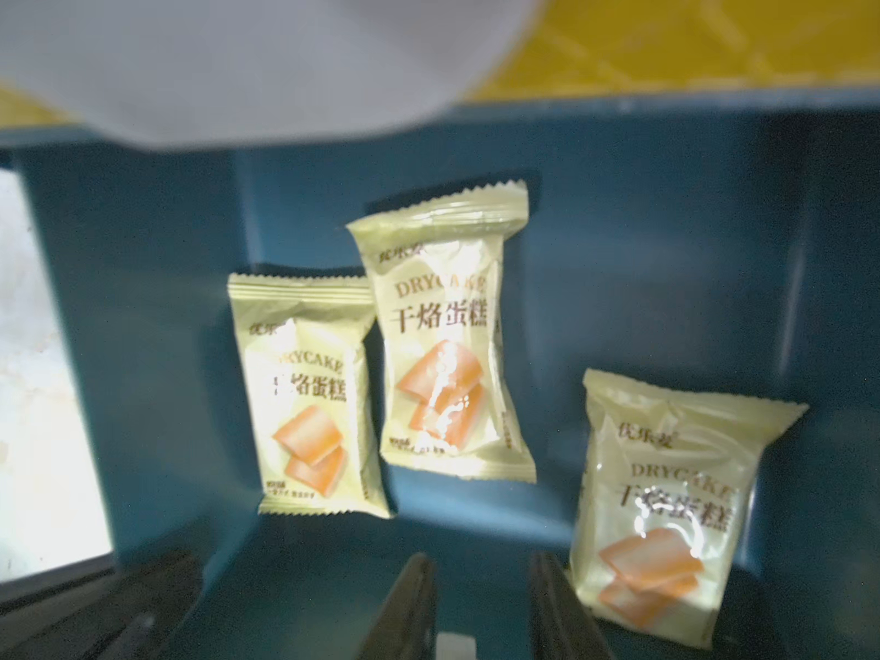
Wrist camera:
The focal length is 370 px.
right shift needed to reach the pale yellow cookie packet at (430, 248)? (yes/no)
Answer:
No.
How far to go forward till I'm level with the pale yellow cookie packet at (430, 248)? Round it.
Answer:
7 cm.
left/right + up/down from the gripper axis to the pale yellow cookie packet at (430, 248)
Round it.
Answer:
Left: 3 cm, up: 6 cm.
